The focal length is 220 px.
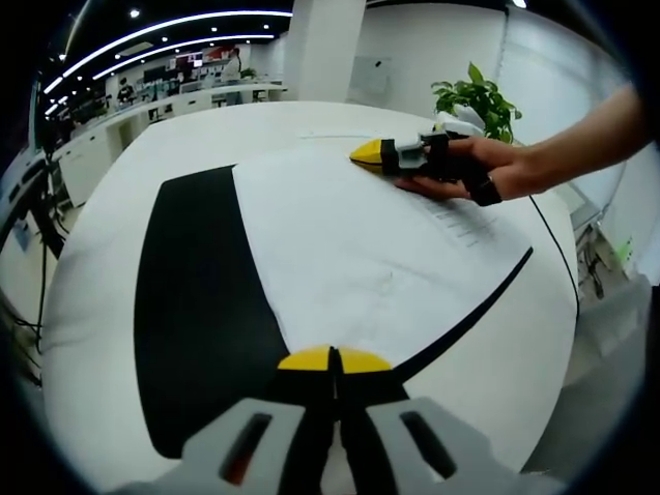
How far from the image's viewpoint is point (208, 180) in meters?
0.25

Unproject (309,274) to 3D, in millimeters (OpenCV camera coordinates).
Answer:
(-15, 20, 161)

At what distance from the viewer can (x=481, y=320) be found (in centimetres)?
14.9

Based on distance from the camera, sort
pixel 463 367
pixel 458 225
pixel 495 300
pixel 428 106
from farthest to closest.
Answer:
pixel 428 106 → pixel 458 225 → pixel 495 300 → pixel 463 367

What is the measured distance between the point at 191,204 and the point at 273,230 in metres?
0.11

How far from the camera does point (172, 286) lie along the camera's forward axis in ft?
0.45

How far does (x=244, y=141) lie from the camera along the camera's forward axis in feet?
1.20

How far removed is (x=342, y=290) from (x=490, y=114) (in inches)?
32.51

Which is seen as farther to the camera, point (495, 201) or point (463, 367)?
point (495, 201)

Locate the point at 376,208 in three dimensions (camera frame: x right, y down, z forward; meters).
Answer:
(0.051, -0.042, 0.232)

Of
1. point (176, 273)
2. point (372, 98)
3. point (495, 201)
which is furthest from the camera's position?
point (372, 98)

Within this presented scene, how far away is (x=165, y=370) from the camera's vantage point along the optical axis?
0.09 m

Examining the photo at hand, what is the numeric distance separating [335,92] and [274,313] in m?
3.12

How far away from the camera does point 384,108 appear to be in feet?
8.95

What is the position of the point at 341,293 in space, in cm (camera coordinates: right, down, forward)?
(0.8, 3.2, 15.1)

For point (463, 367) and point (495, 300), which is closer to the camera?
point (463, 367)

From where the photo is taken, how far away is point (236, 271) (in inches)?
6.15

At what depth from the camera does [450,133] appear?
22.1 cm

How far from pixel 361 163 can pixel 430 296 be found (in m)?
0.21

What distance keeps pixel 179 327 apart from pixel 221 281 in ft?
0.16

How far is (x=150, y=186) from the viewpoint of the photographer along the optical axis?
0.23 meters

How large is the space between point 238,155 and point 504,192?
377 mm

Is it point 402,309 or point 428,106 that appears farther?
point 428,106
